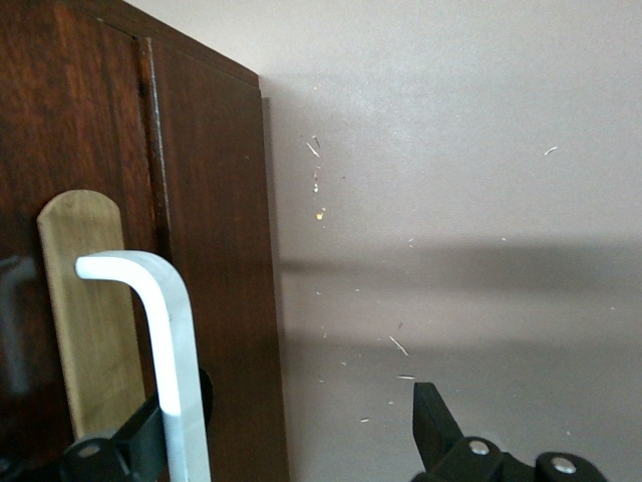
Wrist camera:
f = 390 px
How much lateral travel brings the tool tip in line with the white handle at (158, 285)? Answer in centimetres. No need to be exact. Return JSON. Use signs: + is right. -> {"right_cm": -4}
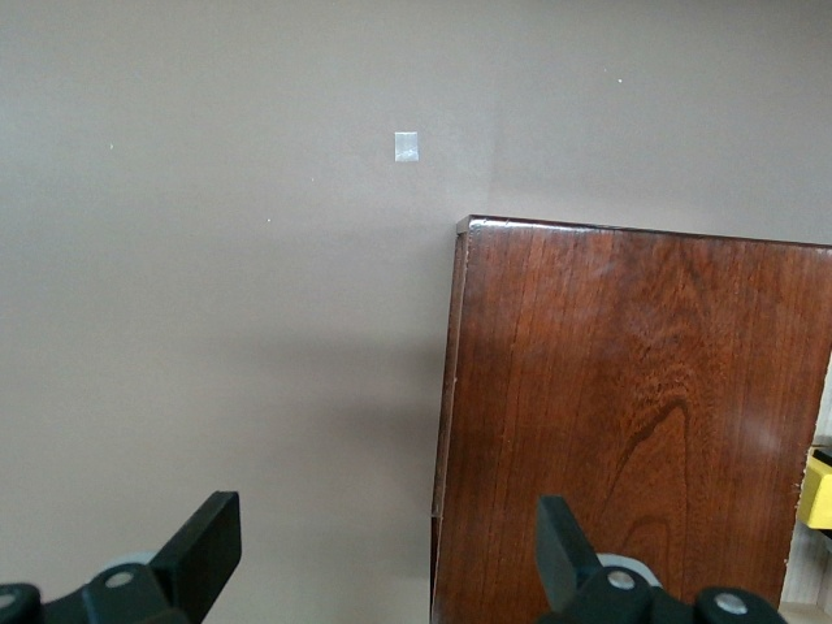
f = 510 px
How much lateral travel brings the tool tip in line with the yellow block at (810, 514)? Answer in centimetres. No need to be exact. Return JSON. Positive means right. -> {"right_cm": 32}
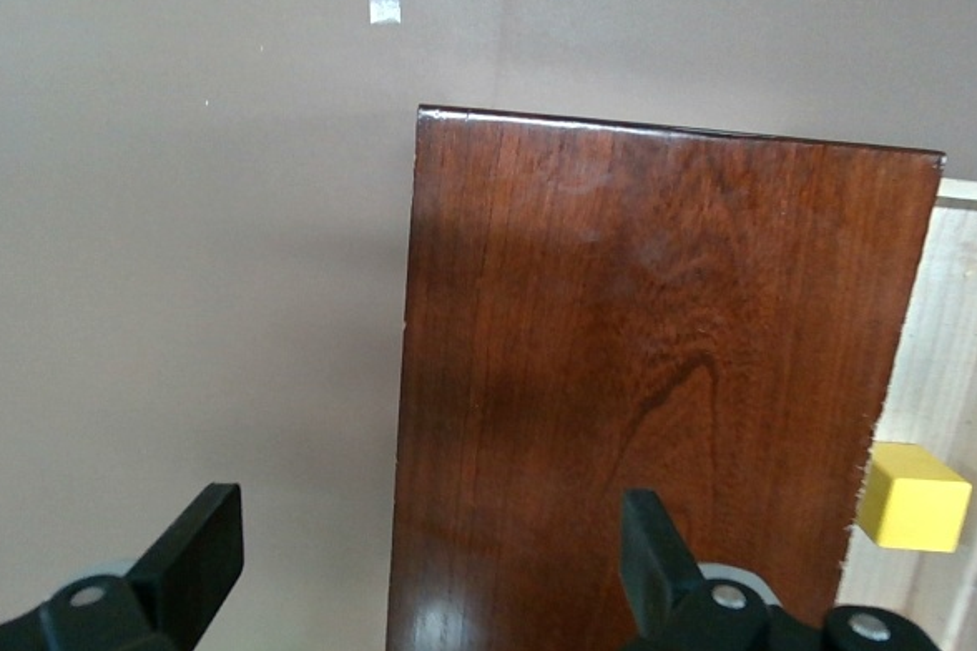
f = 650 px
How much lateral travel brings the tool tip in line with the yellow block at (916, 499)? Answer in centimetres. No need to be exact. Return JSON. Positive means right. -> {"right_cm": 28}
